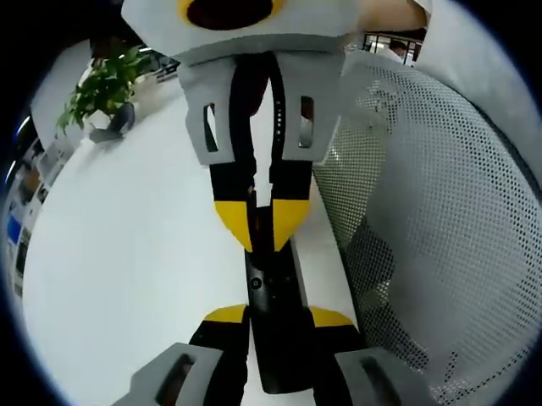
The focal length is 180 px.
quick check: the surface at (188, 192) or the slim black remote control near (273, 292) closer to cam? The slim black remote control near (273, 292).
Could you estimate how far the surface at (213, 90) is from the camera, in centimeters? 7.1 cm or so.
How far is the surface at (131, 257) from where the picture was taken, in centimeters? The depth is 14.9 cm.
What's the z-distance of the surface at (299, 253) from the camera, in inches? 6.2 in from the camera.
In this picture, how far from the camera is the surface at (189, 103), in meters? Approximately 0.075 m.
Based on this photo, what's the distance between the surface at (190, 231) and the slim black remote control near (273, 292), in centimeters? My estimate is 10.7 cm.
